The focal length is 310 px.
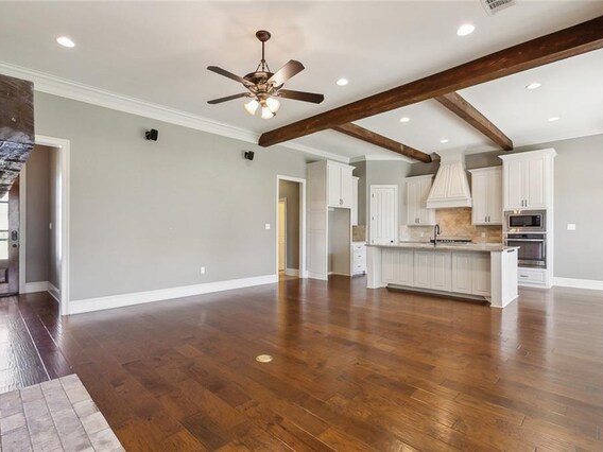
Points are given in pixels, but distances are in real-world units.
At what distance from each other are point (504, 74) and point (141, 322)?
5258 millimetres

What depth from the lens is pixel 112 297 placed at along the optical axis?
15.2 feet

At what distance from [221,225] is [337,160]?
12.9 feet

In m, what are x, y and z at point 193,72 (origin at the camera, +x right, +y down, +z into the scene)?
(-1.34, -1.91, 3.86)

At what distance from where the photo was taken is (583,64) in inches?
142

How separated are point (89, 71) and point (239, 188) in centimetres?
296

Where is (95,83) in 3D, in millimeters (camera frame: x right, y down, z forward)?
(-2769, -1916, 4170)

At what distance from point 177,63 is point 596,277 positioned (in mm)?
8173

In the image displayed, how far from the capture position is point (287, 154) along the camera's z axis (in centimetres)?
712

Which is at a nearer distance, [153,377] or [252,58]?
[153,377]

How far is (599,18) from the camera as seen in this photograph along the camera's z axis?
2.80m

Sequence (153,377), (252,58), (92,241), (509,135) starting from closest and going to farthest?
(153,377), (252,58), (92,241), (509,135)

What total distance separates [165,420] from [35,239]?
5.86m

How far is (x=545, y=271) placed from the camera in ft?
20.2

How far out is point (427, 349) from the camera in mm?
3098

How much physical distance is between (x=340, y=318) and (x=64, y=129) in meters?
4.53

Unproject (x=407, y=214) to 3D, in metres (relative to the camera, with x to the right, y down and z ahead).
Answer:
(2.88, -0.30, 8.39)

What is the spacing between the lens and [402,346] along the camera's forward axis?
318 cm

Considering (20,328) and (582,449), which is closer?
(582,449)

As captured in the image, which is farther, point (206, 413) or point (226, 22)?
point (226, 22)

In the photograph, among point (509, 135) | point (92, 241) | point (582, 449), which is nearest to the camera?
point (582, 449)

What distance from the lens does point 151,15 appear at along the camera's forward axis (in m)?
2.83

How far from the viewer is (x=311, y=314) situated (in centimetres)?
434
